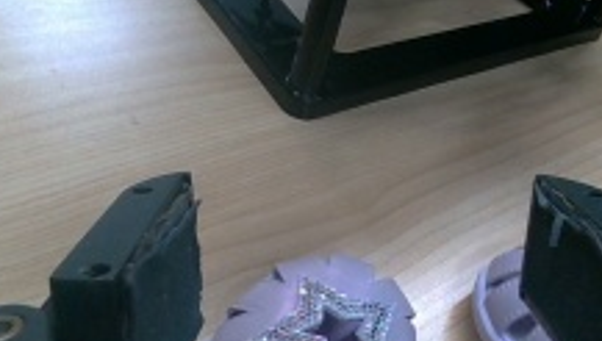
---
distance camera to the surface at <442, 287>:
25.3cm
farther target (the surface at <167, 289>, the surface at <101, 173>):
the surface at <101, 173>
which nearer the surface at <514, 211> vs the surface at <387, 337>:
the surface at <387, 337>
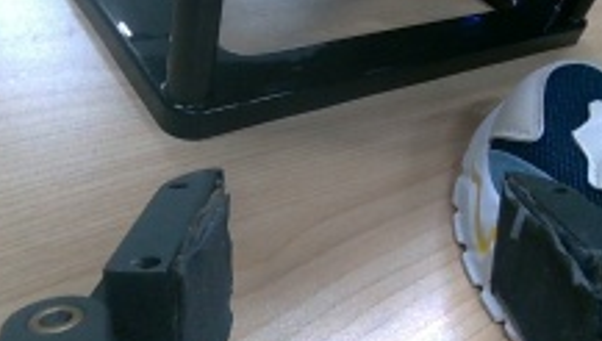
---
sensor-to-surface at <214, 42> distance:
21.5cm
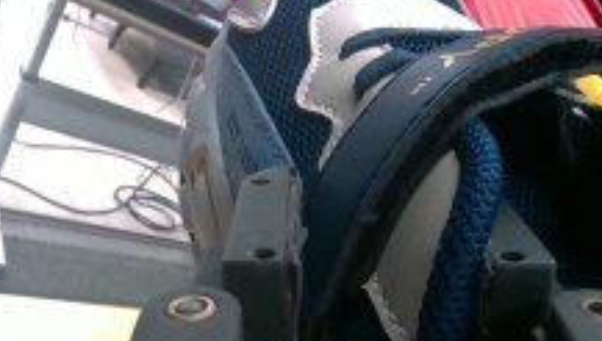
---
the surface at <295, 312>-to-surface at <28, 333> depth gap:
37.7cm
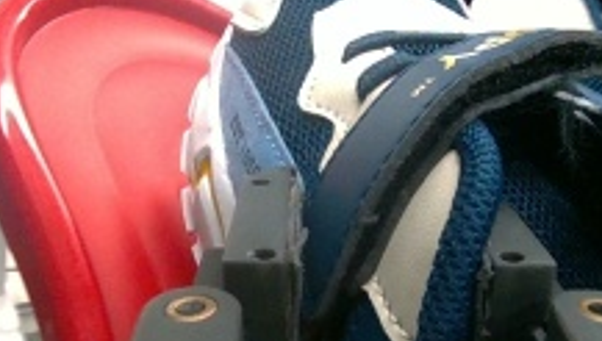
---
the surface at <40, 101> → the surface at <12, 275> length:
174.9cm
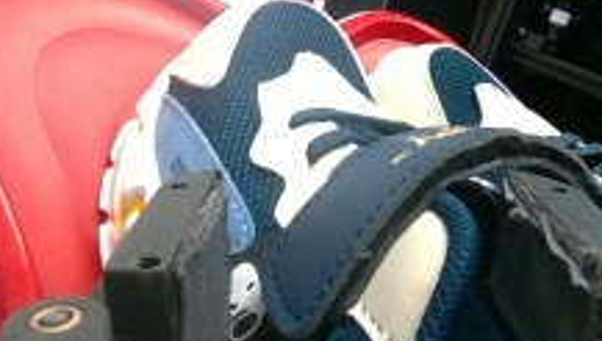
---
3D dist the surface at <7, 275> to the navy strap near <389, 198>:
10.4cm
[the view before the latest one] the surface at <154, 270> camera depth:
18.1cm
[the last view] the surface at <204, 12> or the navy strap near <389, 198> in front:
the navy strap near <389, 198>
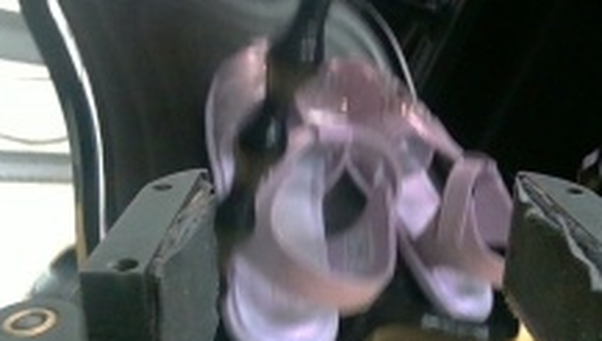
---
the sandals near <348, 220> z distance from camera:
26.4cm
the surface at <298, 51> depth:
17.4cm
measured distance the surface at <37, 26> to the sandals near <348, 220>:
16.6cm
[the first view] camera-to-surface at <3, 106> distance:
27.1cm
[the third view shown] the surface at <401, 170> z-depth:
8.6cm
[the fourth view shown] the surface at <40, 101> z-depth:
18.9cm
